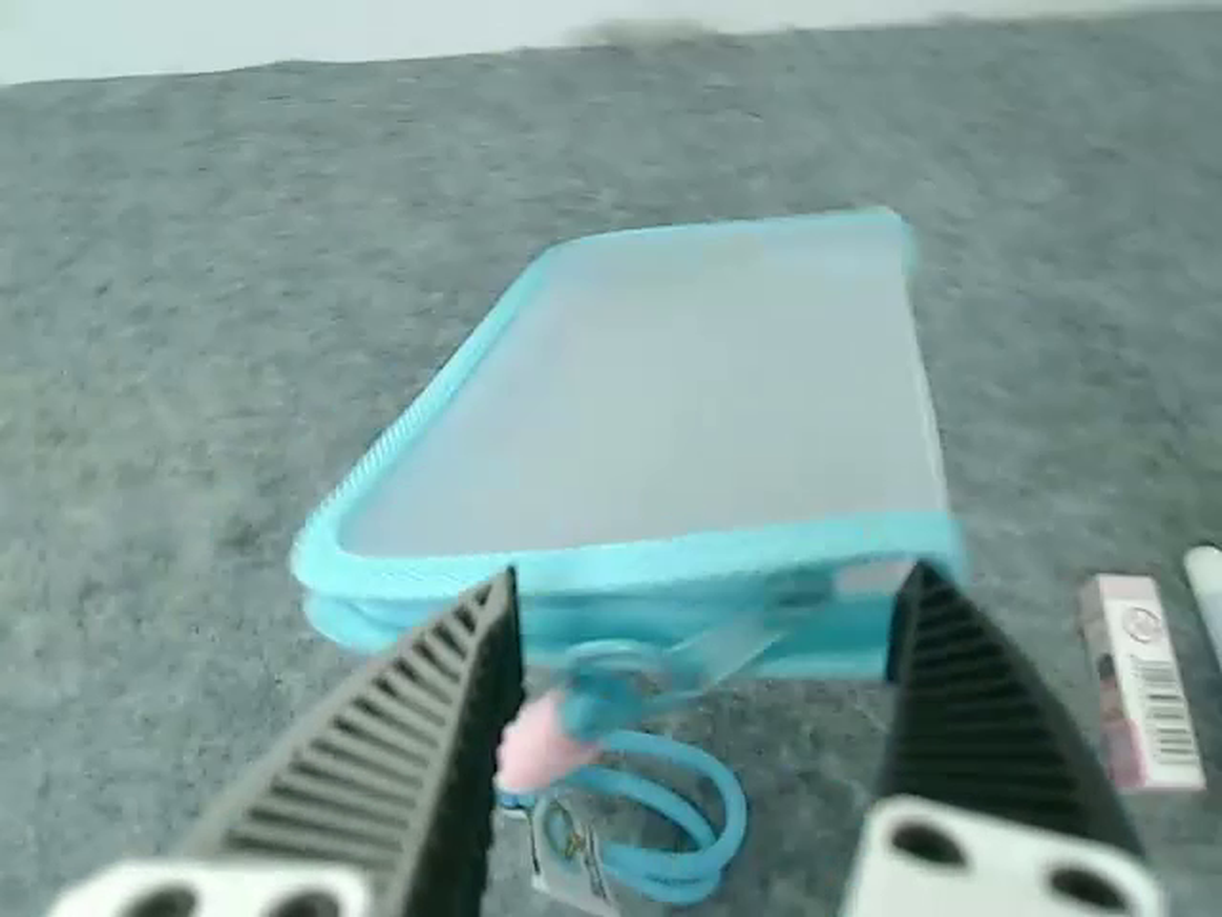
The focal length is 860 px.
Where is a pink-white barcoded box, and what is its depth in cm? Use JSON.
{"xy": [1138, 679], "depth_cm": 23.3}
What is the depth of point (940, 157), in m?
0.309
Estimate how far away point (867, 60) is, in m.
0.330
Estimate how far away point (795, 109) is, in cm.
32.1
